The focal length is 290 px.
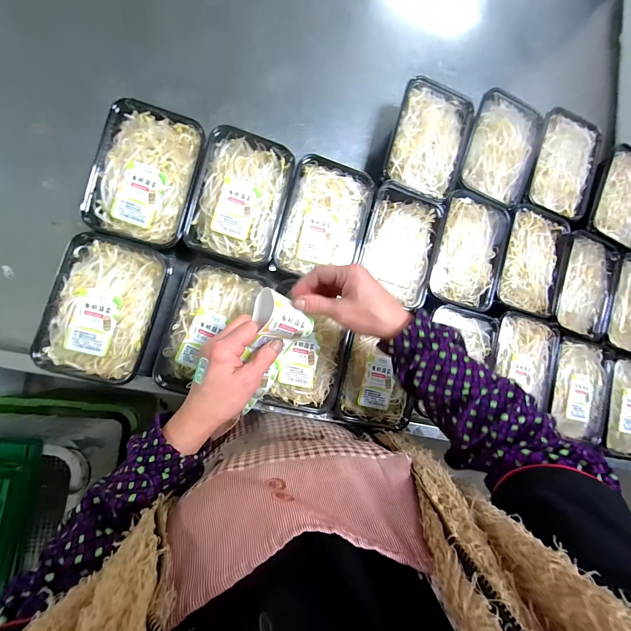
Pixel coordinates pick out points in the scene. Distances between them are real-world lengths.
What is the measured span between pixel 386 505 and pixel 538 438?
0.171 metres

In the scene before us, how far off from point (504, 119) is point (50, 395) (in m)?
1.529

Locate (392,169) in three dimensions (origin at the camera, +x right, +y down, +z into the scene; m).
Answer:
(0.119, -0.228, 0.456)

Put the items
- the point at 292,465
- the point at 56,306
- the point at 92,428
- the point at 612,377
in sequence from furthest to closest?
the point at 92,428 > the point at 612,377 > the point at 56,306 > the point at 292,465

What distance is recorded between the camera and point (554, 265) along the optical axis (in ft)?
1.645

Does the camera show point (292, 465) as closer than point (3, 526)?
Yes

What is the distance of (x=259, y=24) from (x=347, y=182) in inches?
12.52

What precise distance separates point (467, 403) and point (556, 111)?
1.730 ft

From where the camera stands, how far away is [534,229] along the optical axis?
50.0 centimetres

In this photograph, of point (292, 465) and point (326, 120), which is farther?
point (326, 120)

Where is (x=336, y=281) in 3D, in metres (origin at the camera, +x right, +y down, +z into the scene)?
(0.023, -0.036, 0.317)

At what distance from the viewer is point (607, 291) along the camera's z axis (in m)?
0.521

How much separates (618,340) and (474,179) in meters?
0.399

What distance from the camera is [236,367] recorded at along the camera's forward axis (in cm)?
29.5

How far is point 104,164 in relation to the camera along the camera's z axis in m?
0.382

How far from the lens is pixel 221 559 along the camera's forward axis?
18.6 cm

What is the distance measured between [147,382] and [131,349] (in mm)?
51

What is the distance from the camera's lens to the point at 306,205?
43.2 cm

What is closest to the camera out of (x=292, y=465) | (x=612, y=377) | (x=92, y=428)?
(x=292, y=465)

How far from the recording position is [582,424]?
52.2 centimetres

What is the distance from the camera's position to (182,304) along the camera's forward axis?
0.398 metres

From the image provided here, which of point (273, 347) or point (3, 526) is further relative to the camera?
point (3, 526)

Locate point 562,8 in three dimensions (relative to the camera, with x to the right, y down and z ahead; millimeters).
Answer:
(508, -631, 602)
